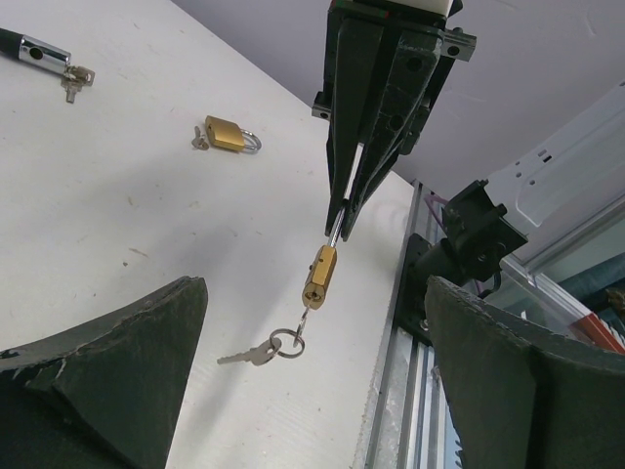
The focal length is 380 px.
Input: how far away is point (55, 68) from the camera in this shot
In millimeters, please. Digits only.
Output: 384
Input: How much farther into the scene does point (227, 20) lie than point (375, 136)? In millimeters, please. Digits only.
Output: 479
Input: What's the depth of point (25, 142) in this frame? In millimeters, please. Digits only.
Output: 319
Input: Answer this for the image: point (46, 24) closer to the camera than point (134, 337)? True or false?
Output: false
